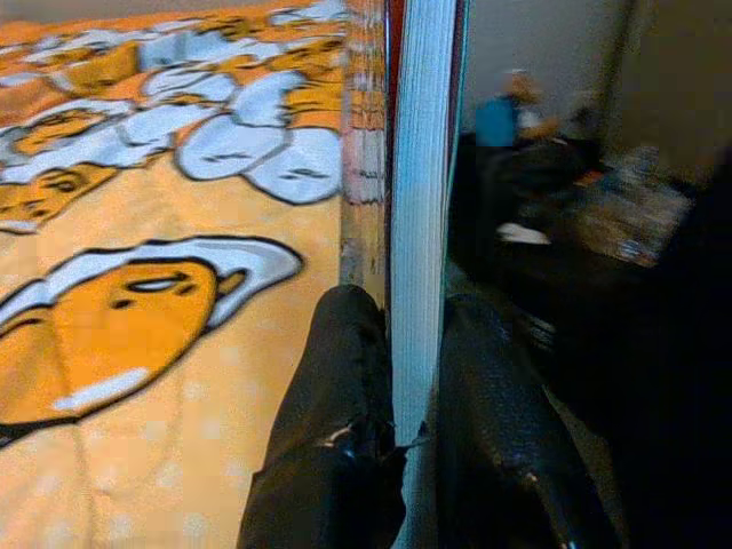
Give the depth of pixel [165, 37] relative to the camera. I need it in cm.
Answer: 80
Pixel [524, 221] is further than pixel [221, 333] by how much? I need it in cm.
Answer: 66
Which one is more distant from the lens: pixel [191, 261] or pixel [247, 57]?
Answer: pixel [247, 57]
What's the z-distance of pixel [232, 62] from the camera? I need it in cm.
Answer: 74
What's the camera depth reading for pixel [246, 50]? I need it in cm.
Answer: 79
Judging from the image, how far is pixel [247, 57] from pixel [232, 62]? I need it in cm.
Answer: 3
